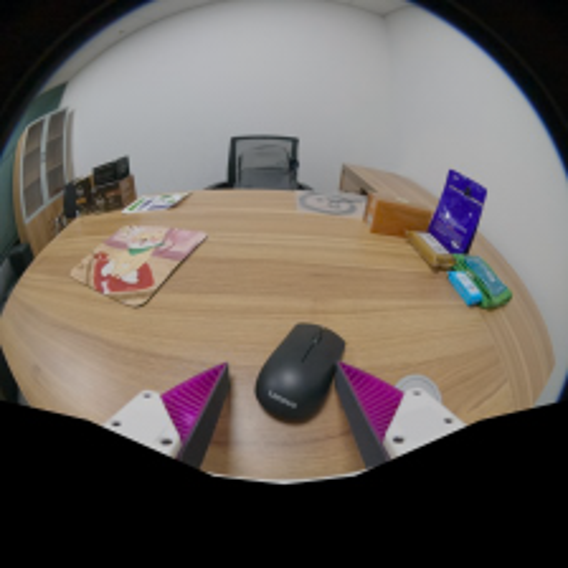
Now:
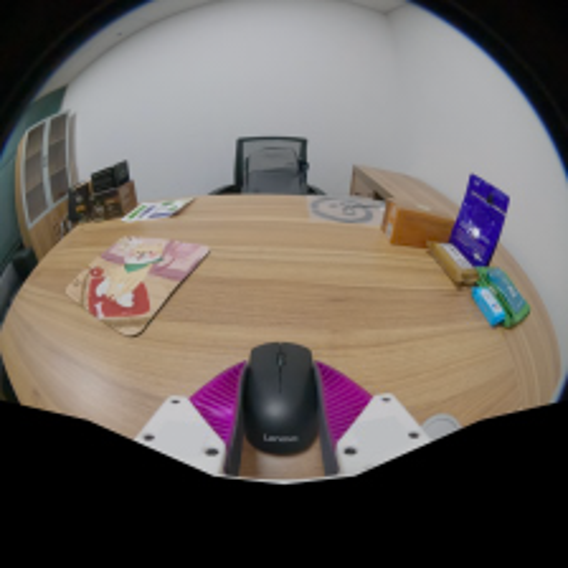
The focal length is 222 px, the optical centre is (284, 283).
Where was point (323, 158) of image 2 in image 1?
[313, 157]
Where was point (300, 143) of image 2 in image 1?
[291, 142]
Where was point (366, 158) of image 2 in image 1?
[356, 157]
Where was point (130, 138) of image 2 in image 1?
[126, 135]
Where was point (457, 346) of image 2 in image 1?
[431, 318]
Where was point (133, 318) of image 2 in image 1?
[138, 291]
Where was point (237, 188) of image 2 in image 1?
[230, 185]
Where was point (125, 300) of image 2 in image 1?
[130, 278]
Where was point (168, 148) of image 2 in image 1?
[163, 145]
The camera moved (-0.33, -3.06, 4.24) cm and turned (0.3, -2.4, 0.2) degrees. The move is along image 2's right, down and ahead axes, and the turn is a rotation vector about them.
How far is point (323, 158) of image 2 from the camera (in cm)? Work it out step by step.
In image 1: (313, 157)
Lens distortion: too large to triangulate
Depth ≈ 147.3 cm
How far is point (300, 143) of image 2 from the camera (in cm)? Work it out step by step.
In image 1: (291, 142)
Lens distortion: too large to triangulate
Depth ≈ 110.7 cm
